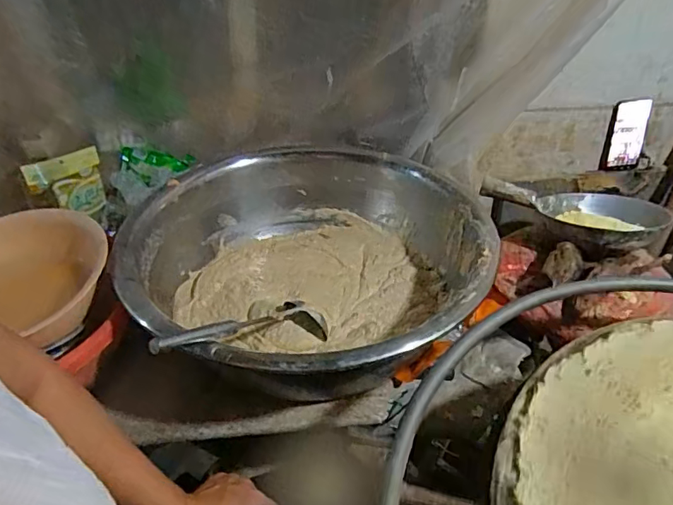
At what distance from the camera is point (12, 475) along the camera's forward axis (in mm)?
221

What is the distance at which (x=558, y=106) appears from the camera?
1.114 metres

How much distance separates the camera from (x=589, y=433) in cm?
48.9

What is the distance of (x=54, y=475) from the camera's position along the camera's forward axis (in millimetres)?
240

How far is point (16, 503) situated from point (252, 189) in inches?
34.39

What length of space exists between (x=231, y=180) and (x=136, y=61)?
0.300 metres

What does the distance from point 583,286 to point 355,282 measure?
0.400 meters

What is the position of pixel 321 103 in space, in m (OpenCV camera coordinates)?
(-0.032, -0.311, 1.061)

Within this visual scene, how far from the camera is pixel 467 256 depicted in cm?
85.4

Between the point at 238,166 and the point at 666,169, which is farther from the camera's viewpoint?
the point at 666,169

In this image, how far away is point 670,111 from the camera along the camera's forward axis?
1.105m

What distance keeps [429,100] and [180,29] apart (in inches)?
20.07

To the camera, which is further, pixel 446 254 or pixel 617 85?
pixel 617 85

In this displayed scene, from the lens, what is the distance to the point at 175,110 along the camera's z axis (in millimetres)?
1042

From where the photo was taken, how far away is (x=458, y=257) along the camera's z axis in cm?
88.6

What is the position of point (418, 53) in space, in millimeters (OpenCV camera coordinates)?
(163, -394, 1001)

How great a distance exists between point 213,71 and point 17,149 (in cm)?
41.6

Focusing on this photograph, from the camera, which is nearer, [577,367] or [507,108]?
[577,367]

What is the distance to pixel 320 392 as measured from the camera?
2.412 ft

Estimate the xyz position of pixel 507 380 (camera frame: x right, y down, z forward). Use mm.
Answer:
(262, 197, 779)

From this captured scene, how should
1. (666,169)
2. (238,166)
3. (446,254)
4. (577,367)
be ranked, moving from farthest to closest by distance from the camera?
(666,169)
(238,166)
(446,254)
(577,367)

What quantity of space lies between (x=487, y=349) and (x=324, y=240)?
0.386 m

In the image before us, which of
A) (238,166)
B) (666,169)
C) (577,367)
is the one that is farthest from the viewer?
(666,169)
